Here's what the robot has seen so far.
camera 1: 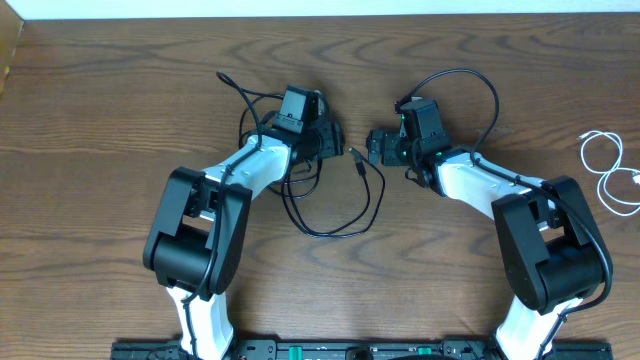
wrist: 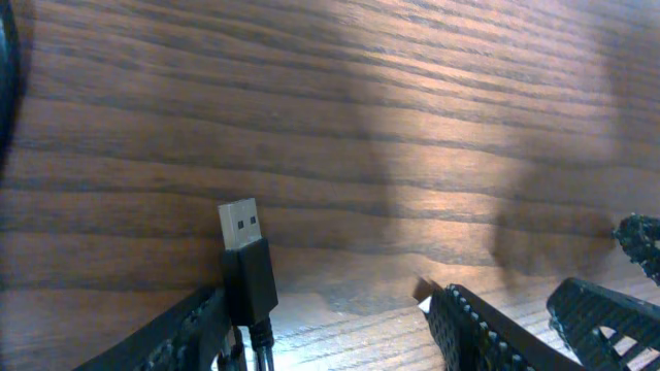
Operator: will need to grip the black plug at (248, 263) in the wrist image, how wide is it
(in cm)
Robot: 1.3
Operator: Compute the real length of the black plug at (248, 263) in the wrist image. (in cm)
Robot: 3.4
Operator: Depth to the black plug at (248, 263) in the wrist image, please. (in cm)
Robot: 9.1
